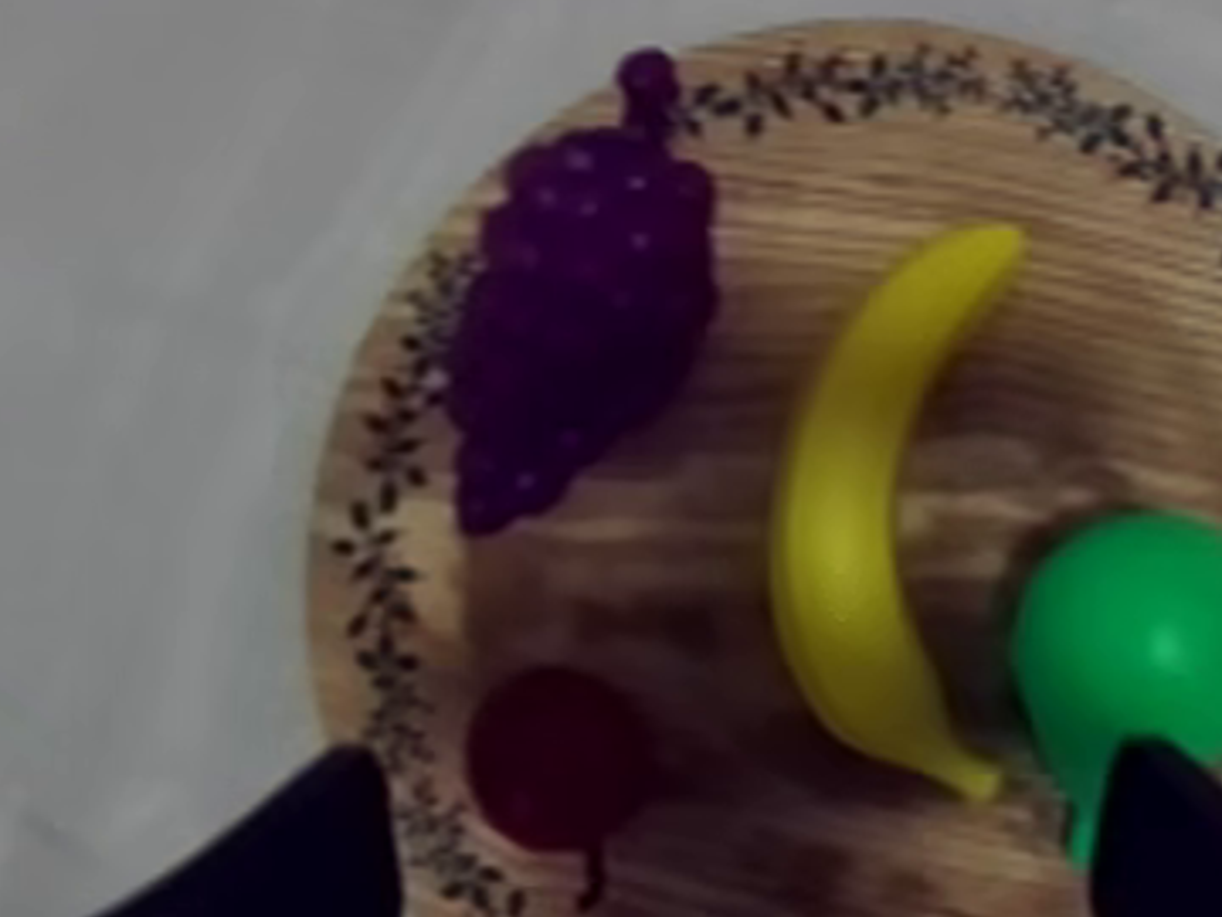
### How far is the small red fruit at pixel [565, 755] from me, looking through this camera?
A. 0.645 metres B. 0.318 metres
B

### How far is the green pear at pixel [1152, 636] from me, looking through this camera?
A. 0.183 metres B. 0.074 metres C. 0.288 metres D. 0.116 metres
C

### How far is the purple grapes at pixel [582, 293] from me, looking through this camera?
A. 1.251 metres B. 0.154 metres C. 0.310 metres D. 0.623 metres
C

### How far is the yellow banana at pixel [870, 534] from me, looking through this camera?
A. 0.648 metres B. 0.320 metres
B

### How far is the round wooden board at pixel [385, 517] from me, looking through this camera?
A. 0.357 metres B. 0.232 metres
A

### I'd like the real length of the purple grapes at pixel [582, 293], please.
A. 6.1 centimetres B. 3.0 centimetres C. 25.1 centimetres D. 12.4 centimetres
D

